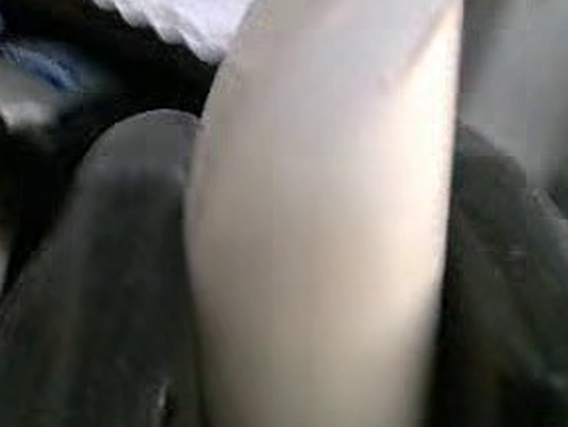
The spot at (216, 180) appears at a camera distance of 61 mm.
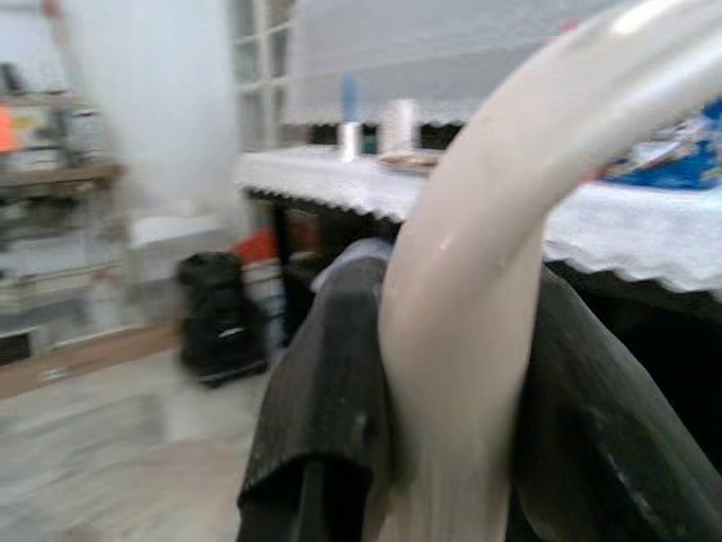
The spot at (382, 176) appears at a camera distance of 1002 mm.
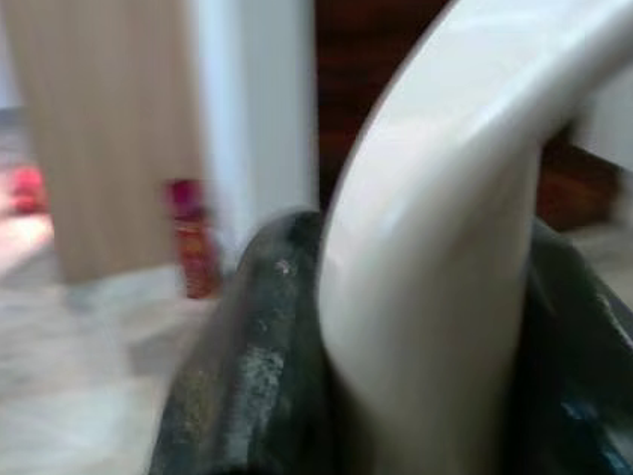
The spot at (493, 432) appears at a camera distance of 66 mm.
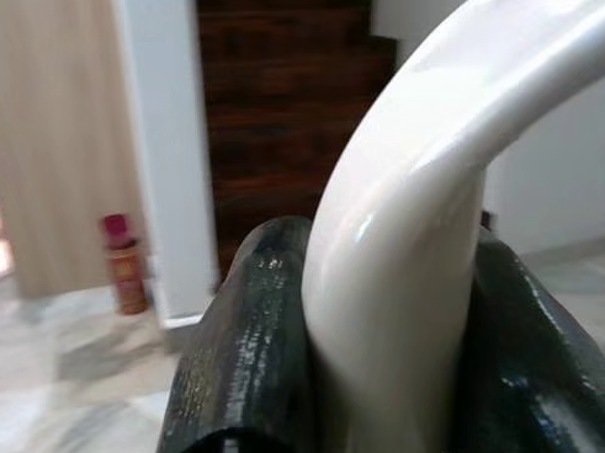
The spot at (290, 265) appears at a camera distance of 67 mm.
